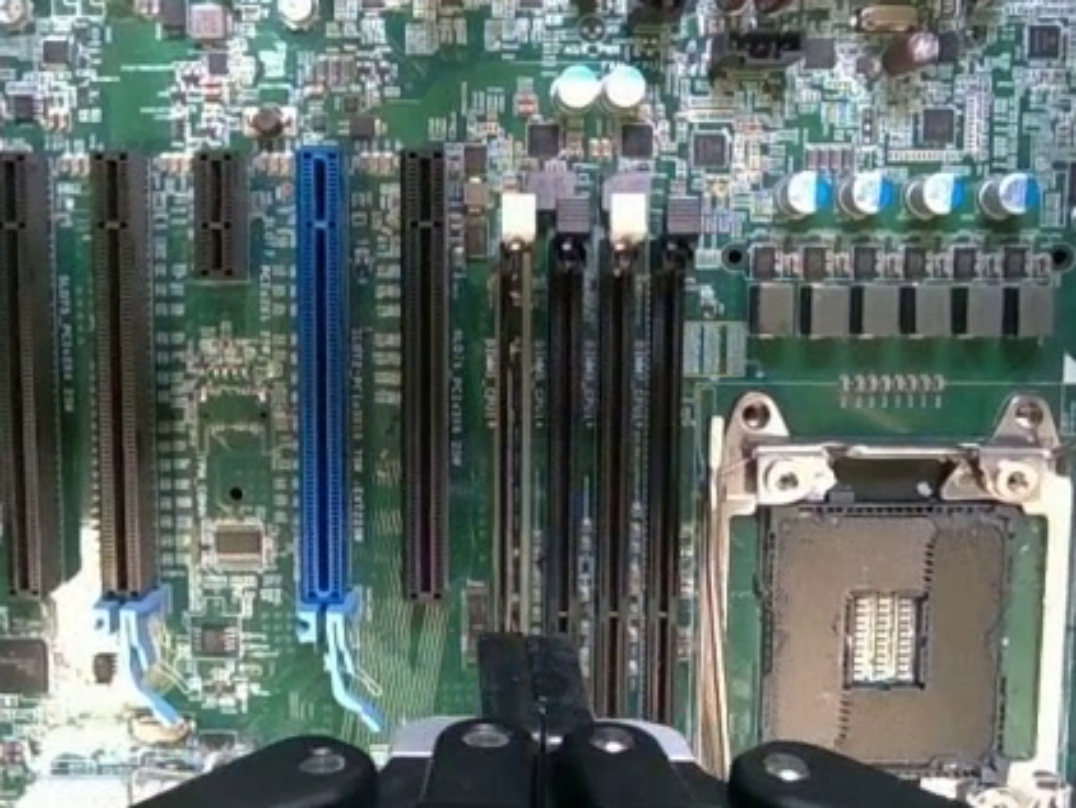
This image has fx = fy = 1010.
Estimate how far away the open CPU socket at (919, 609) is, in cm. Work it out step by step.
Physical size ~ 7.5 cm
Edge pixels: (713, 605), (1070, 612)
Size in the image = sqrt((1070 - 713)**2 + (612 - 605)**2) = 357 px
Depth = focal length * physical size / size in the image = 1010 * 7.5 / 357 = 21.2 cm
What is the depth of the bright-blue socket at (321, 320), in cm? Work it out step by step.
Physical size ~ 9.2 cm
Edge pixels: (321, 146), (321, 613)
Size in the image = 613 - 146 = 467 px
Depth = focal length * physical size / size in the image = 1010 * 9.2 / 467 = 19.9 cm
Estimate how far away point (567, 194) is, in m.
0.198
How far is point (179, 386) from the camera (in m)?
0.206
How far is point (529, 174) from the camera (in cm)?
20.2
